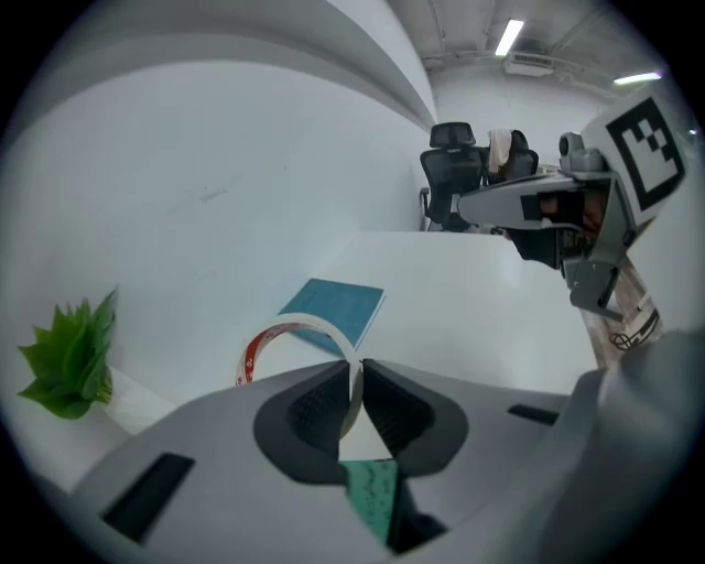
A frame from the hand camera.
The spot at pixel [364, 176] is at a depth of 59.2cm.
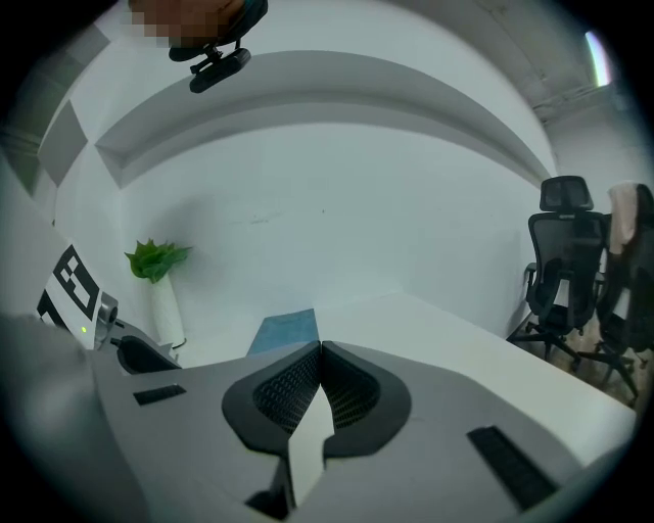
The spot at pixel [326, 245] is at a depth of 42.4cm.
